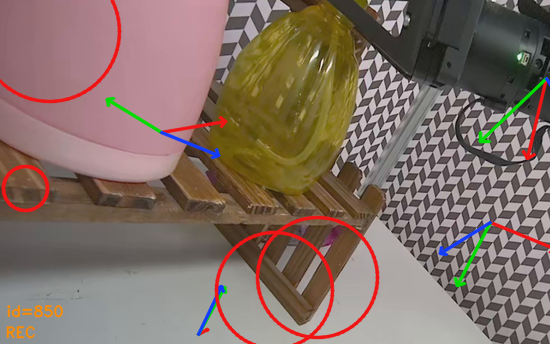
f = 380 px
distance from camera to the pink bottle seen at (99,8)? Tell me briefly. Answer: Close to 7.4 inches.
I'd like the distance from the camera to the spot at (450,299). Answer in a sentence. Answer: It's about 25.9 inches away.
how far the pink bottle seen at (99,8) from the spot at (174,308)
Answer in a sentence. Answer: They're about 9.8 inches apart.
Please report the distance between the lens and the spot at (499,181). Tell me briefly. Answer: Estimated at 27.0 inches.
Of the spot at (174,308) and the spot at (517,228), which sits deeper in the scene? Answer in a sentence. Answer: That would be the spot at (517,228).
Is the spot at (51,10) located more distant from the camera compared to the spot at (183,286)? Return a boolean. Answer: False
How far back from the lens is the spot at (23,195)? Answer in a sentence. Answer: It's 7.2 inches away.
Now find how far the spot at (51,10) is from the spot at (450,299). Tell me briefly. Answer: Roughly 27.1 inches in a straight line.
